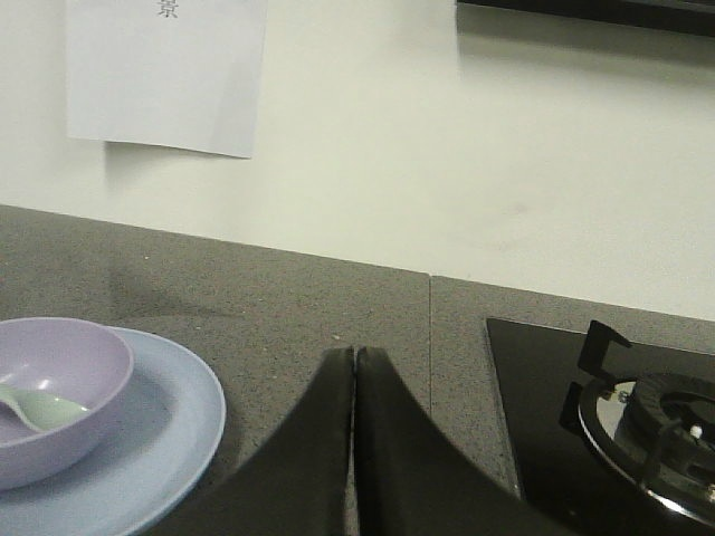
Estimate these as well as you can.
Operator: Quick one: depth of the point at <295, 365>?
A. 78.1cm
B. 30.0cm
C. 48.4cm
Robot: C
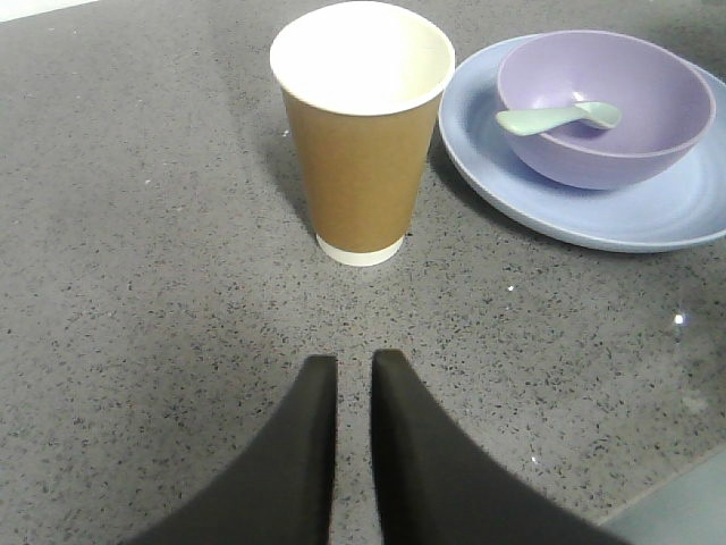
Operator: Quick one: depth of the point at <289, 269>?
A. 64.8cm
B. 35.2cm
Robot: B
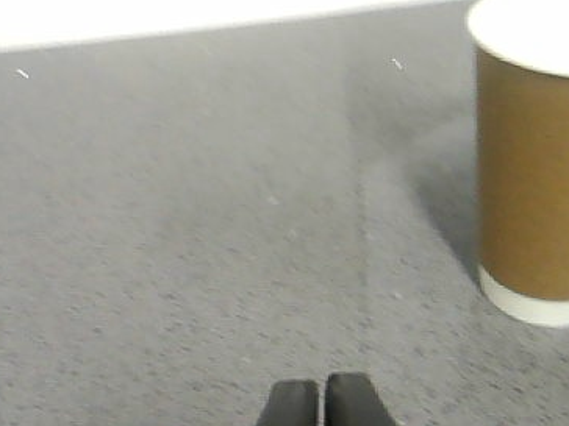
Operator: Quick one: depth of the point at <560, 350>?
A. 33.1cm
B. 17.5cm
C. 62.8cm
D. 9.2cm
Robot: A
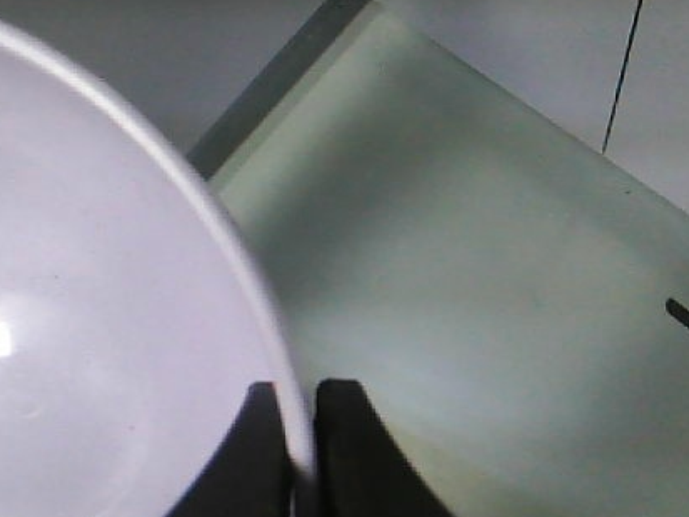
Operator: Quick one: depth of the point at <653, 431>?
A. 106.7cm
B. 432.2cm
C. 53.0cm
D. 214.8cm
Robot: A
